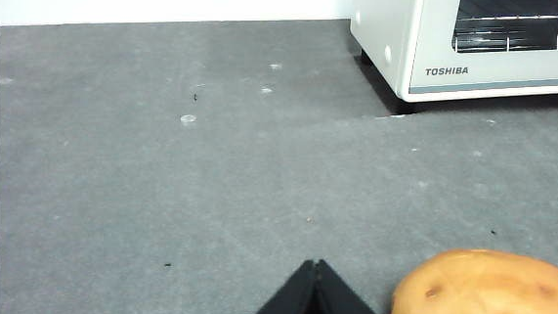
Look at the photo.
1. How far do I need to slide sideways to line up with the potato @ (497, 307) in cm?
That's 7.8 cm to the right.
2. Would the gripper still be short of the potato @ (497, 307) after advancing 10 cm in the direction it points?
Nope
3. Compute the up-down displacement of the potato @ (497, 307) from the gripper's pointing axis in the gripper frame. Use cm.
Around 4.6 cm down, I think.
